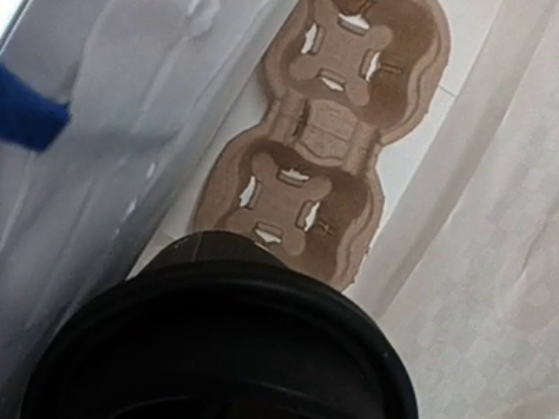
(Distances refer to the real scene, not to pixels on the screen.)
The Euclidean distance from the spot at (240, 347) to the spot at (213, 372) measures 0.3 inches.
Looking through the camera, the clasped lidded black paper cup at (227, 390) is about 2.8 inches away.
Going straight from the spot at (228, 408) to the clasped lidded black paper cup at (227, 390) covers 0.4 inches.
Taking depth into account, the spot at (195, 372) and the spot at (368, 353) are 1.5 inches apart.
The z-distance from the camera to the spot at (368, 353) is 3.6 inches.
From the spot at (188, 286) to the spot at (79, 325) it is 0.9 inches.
